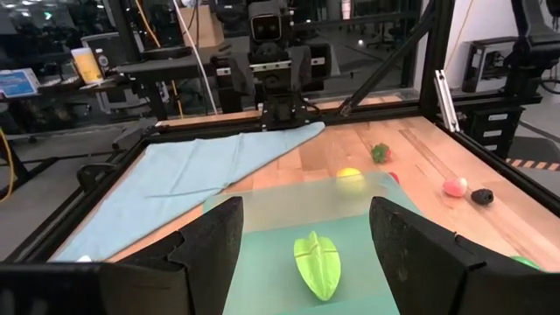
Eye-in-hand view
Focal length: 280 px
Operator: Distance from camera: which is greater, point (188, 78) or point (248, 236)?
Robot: Point (188, 78) is further.
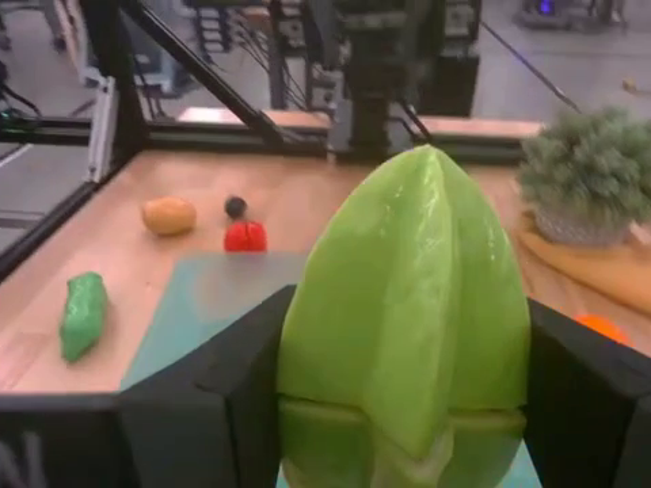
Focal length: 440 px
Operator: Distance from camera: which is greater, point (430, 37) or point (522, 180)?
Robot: Point (522, 180) is further.
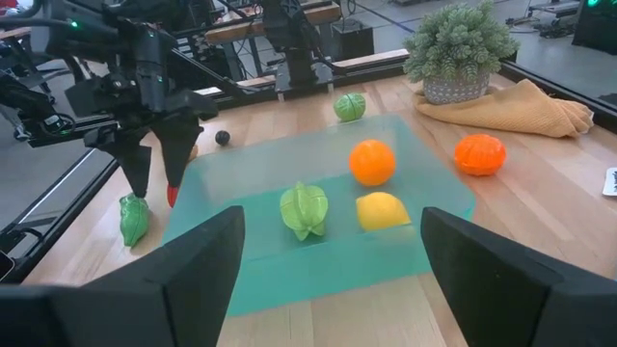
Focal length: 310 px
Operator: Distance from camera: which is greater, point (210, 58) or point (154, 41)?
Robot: Point (210, 58) is further.
